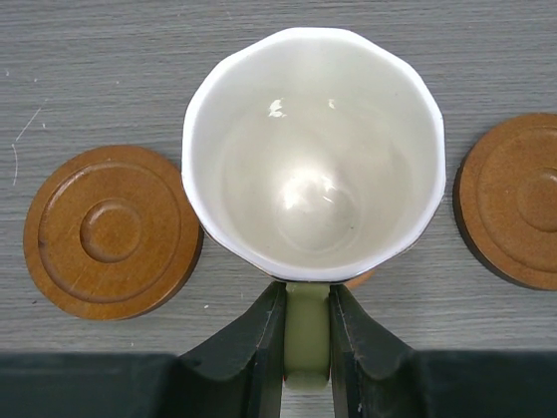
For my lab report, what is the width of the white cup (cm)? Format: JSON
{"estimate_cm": 8.1}
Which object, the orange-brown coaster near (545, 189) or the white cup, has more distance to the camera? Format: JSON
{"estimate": "orange-brown coaster"}
